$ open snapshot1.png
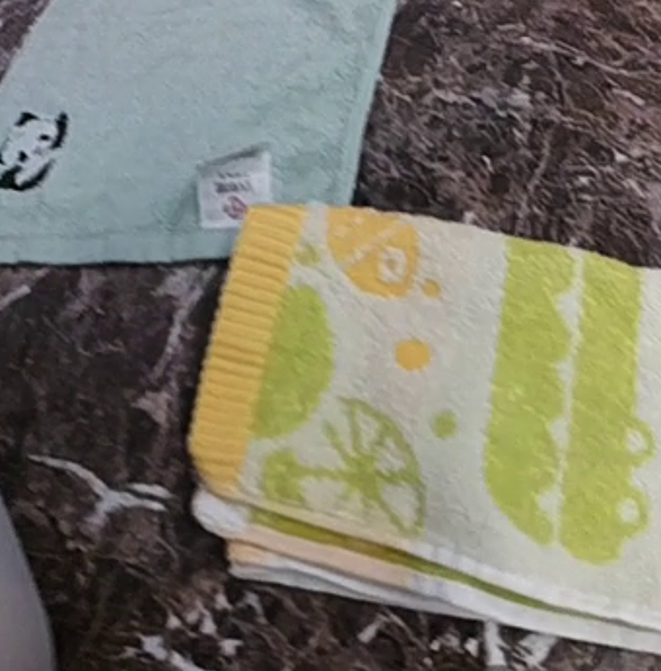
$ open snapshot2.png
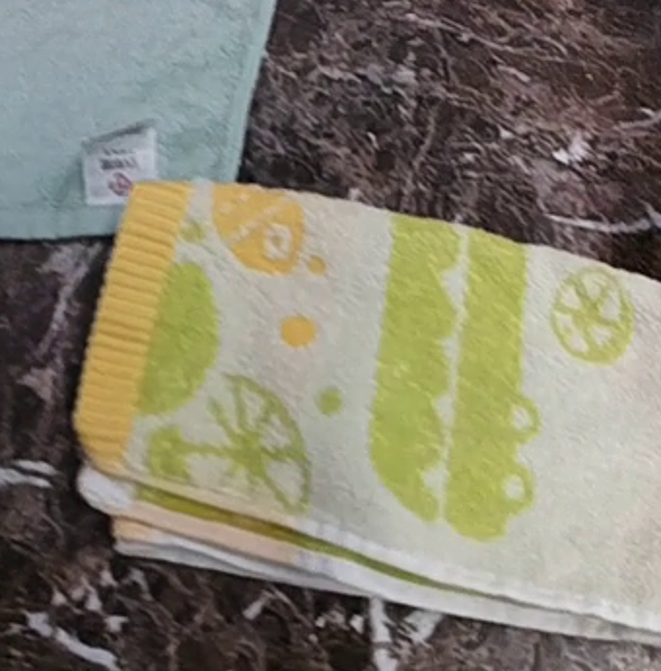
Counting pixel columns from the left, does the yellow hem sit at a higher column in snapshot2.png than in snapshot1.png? No.
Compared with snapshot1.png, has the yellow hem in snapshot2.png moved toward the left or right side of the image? Left.
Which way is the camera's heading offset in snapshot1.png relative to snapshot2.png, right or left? Left.
